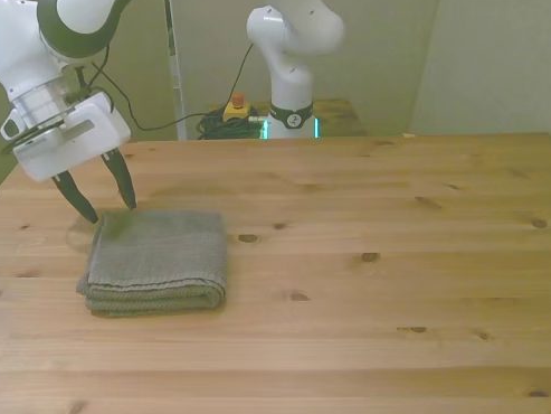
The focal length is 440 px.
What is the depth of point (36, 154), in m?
0.69
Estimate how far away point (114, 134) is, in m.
0.63
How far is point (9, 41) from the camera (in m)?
0.60
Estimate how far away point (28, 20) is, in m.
0.63
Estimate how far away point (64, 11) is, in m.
0.55
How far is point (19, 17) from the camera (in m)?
0.61
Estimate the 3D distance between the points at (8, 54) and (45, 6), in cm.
9.7
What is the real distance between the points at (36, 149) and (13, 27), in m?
0.18
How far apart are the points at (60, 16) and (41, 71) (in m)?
0.11
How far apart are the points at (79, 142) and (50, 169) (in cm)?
8.1
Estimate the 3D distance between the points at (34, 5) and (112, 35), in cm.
14.4
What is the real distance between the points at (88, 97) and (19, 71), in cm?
9.8
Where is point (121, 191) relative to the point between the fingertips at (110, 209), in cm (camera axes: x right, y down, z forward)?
2.7, -3.1, -3.7
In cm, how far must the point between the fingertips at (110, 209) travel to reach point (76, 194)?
6.0
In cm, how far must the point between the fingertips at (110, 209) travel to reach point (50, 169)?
11.1
